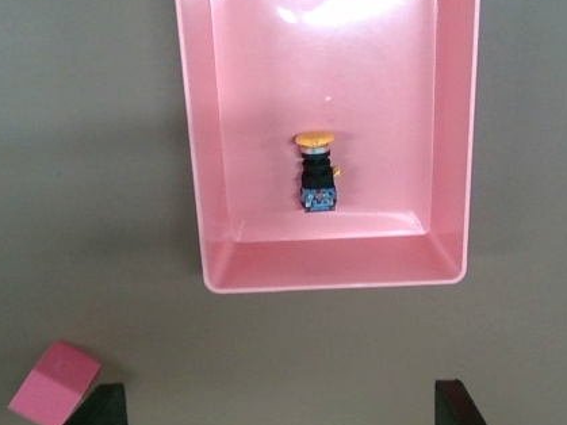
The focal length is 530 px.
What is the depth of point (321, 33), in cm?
51.1
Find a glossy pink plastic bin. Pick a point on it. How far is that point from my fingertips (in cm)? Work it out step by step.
Where the fingertips would meet: at (280, 389), depth ~ 16.4 cm
Glossy pink plastic bin: at (329, 14), depth ~ 50.5 cm
Ahead = object depth - fingertip depth = 50.5 - 16.4 = 34.1 cm
Right of the fingertips ~ 2.4 cm
Down from the fingertips ~ -23.8 cm
Total distance = sqrt(ahead**2 + right**2 + down**2) = sqrt(34.1**2 + 2.4**2 + (-23.8)**2) = 41.7 cm
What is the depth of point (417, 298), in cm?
59.8
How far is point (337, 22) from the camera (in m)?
0.51
